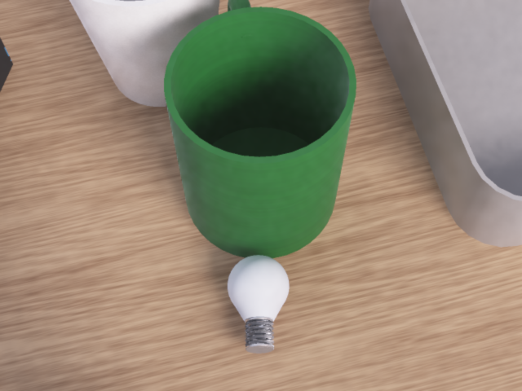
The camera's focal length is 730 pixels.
Operator: So how far is the mug at x=260, y=111 from the bulb at x=258, y=298?
Robot: 10.9 centimetres
Operator: Give me the range from the camera to the mug at x=260, y=111.
Robot: 39.8 centimetres
Operator: Camera distance of the bulb at x=258, y=298?
Robot: 34.2 centimetres
Operator: Give me the range from the camera to the surface at x=104, y=58.
Robot: 39.2 centimetres
Operator: Work out how far the surface at x=445, y=283 is from the surface at x=166, y=166.
Robot: 16.1 centimetres
